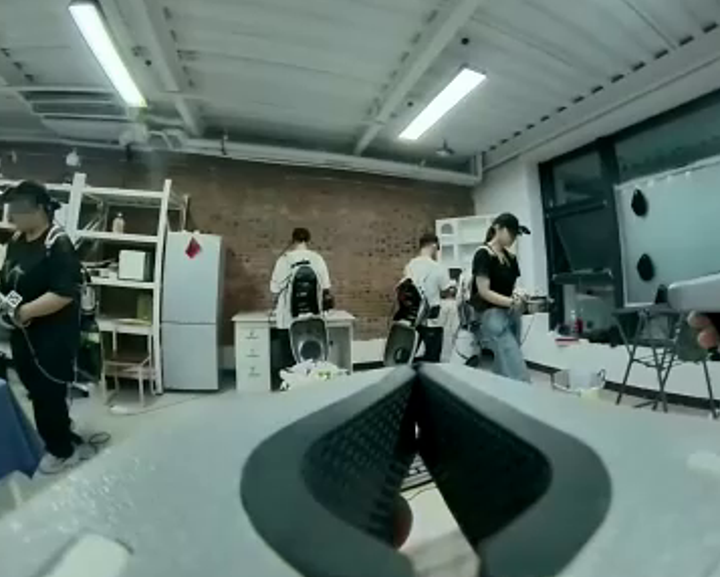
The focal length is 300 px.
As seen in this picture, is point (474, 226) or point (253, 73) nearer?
point (253, 73)

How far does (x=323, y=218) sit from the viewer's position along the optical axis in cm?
377.6

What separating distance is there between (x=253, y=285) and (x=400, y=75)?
274.4 cm

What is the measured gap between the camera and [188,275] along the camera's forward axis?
2854mm

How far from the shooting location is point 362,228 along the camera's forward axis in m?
3.913

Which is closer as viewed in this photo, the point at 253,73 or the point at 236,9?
the point at 236,9

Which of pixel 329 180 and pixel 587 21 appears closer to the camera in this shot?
pixel 587 21

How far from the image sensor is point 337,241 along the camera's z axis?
12.567 feet

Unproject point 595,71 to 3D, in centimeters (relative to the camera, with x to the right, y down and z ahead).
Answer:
(204.8, -183.7, 172.3)

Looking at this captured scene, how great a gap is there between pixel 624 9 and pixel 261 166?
3.933 meters

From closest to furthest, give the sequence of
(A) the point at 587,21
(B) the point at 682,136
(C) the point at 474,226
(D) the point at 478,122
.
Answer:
(A) the point at 587,21
(B) the point at 682,136
(D) the point at 478,122
(C) the point at 474,226

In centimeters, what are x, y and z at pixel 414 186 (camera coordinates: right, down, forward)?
(74.9, -142.9, 409.0)

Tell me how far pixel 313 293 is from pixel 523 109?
2.858 m

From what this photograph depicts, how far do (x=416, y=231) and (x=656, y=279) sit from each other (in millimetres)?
2954

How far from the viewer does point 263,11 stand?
60.52 inches

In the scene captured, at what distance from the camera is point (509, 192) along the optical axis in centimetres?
359.8

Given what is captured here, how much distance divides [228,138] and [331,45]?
7.335ft

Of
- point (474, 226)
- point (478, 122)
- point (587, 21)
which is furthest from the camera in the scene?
point (474, 226)

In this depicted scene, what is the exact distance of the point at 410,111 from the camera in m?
2.826

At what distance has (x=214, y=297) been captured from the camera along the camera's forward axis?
115.63 inches

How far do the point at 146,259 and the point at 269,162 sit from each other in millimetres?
1718

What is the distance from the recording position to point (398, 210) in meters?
4.036

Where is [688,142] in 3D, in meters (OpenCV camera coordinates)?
(2.936, -1.156, 1.561)
